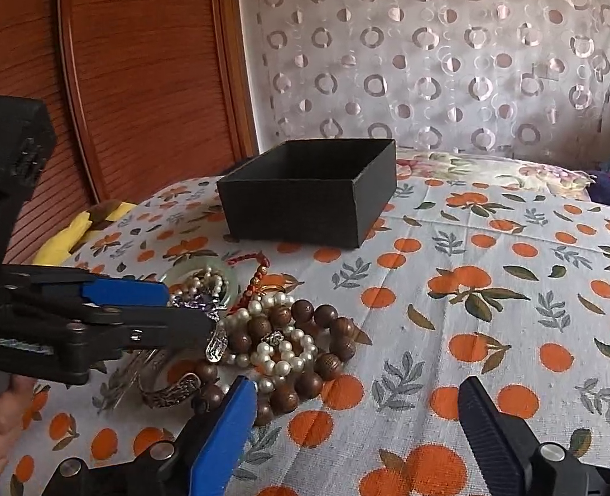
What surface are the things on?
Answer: A light cloth with an orange fruit and leaf print
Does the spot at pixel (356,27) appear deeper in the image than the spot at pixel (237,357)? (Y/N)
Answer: Y
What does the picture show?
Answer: Gripper jaws reach over a patterned cloth holding a pile of beaded jewelry and an open black box, with a wooden panelled door and a circle-patterned curtain behind.
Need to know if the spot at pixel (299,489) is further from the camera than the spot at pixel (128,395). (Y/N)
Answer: N
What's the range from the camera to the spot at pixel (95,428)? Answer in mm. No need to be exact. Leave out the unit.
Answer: 156
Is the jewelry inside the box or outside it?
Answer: Outside it, on the cloth
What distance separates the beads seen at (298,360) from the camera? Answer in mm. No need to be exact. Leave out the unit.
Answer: 166
